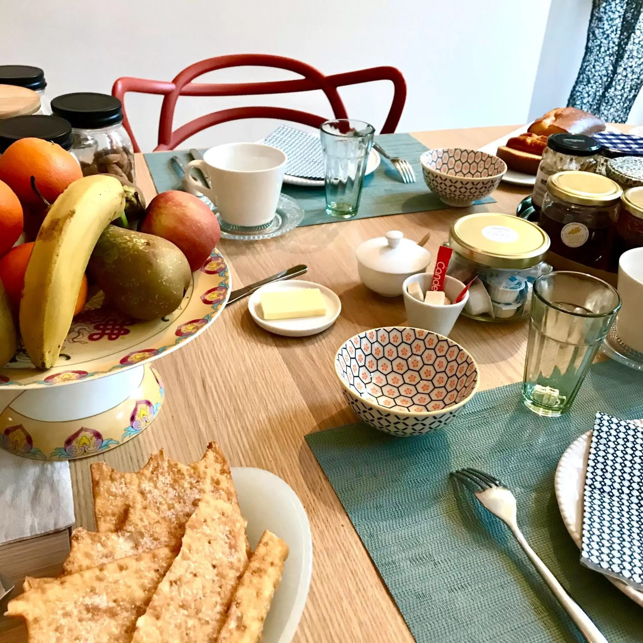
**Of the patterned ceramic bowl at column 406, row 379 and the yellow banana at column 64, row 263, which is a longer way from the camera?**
The patterned ceramic bowl

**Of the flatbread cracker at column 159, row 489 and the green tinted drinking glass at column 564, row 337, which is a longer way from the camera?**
The green tinted drinking glass

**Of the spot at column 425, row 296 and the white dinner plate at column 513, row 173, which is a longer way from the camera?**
The white dinner plate at column 513, row 173

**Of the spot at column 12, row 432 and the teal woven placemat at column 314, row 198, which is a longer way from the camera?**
The teal woven placemat at column 314, row 198

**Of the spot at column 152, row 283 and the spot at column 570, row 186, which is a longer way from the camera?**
The spot at column 570, row 186

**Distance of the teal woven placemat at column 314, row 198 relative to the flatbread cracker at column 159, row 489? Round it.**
23 inches

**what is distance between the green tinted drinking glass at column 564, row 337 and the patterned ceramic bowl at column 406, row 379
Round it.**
6 inches

